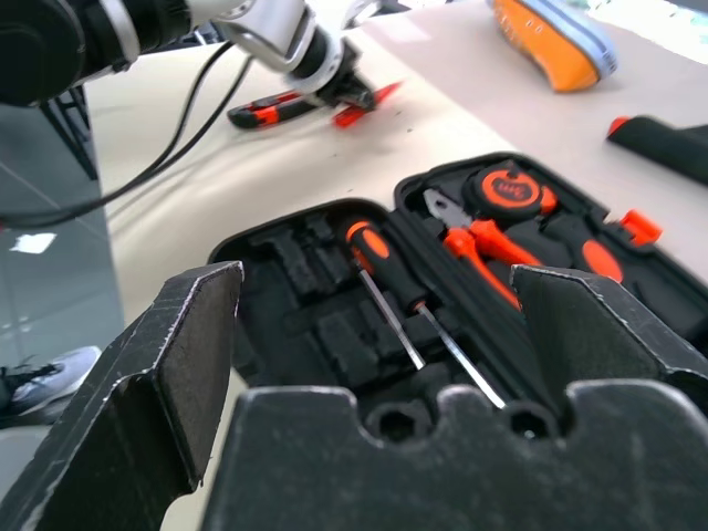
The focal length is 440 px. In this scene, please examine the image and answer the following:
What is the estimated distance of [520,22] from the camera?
1.905 feet

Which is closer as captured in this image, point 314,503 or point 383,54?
point 314,503

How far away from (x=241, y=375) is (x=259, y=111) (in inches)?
12.27

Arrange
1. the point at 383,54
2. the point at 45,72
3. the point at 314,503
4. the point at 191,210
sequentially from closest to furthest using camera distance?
1. the point at 314,503
2. the point at 45,72
3. the point at 191,210
4. the point at 383,54

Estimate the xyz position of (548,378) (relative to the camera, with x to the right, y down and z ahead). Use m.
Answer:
(0.040, 0.023, 0.087)

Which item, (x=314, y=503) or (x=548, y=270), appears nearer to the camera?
(x=314, y=503)

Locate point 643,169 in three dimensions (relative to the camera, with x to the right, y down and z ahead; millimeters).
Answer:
(281, -90, 414)

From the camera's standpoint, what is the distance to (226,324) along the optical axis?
0.291ft

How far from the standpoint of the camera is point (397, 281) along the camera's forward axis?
0.942 feet

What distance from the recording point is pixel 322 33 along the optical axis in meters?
0.372

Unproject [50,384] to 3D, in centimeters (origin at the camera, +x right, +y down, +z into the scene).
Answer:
(-69.1, 27.9, 100.3)

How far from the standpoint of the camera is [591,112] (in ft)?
1.613

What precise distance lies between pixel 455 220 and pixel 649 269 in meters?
0.134

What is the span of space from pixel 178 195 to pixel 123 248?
0.232ft

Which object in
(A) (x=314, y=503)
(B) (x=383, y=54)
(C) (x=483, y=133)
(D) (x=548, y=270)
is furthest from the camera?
(B) (x=383, y=54)

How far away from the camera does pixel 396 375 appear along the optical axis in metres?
0.253

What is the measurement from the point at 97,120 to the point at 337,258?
0.342 m

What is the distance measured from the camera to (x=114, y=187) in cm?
39.3

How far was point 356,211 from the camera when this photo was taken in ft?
1.116

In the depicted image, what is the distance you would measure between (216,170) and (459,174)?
222mm

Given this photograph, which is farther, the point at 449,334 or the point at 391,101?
the point at 391,101

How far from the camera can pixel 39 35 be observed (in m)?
0.217
